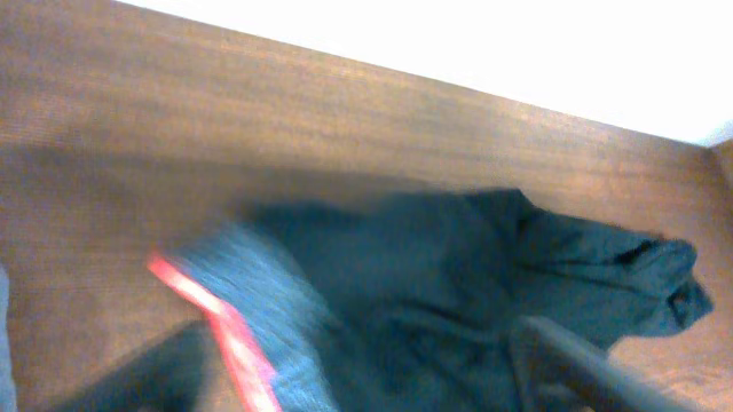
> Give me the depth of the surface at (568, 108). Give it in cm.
About 59 cm
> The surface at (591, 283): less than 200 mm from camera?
No
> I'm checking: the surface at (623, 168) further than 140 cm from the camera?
No
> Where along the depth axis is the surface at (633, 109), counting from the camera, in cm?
About 62 cm
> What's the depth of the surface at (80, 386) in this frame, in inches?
About 9 in
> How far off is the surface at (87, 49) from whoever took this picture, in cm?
About 30 cm
